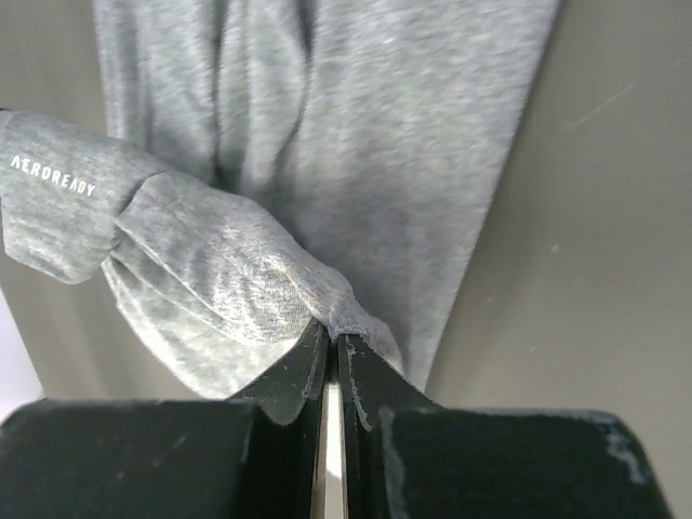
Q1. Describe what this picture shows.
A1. A grey garment with white AEROREADY lettering lies partly folded on a grey surface, with part of it pinched between two black gripper fingers.

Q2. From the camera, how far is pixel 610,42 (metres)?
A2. roughly 0.126 meters

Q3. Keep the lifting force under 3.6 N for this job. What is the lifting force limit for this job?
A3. 3.6 N

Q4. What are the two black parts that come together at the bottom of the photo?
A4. They are the fingers of a gripper.

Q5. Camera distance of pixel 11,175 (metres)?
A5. roughly 0.188 meters

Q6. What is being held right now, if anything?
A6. A bunched-up fold of grey fabric is being held.

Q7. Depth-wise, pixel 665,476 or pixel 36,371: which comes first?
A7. pixel 665,476

